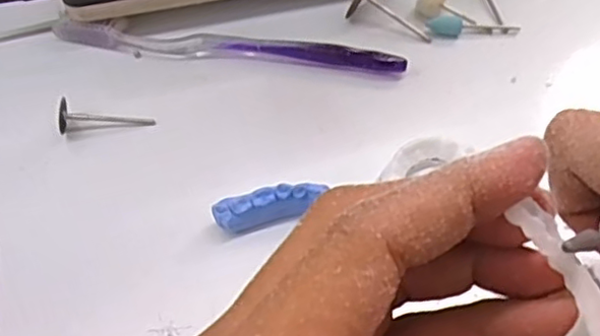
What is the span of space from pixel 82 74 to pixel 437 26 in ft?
0.63

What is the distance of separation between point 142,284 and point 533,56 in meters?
0.23

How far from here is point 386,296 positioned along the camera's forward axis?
5.34 inches

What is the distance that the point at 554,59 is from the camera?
0.34 m

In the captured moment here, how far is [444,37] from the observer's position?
351mm

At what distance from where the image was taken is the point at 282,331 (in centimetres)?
12.9

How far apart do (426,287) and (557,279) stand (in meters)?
0.03

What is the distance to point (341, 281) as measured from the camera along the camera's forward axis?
133mm

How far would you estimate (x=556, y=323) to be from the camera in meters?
0.16

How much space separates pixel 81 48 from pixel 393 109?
0.17 m

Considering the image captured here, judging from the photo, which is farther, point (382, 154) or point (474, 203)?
point (382, 154)

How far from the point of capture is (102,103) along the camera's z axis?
0.33m

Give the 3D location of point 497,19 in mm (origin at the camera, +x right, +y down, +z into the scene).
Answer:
(109, -82, 356)

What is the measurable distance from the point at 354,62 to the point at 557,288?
196mm

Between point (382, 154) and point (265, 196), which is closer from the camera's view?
point (265, 196)

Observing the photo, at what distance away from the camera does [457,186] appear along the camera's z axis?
14.4 cm

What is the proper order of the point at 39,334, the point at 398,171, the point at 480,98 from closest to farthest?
the point at 39,334 < the point at 398,171 < the point at 480,98

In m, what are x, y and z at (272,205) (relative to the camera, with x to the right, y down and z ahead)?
(-0.012, 0.016, 0.280)

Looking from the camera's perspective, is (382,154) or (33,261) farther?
(382,154)

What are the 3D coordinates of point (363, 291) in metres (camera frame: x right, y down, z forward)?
(0.013, 0.026, 0.133)

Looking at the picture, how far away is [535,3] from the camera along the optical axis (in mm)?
365

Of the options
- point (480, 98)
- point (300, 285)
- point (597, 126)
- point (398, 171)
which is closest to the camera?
point (300, 285)

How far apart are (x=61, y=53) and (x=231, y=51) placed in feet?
0.31
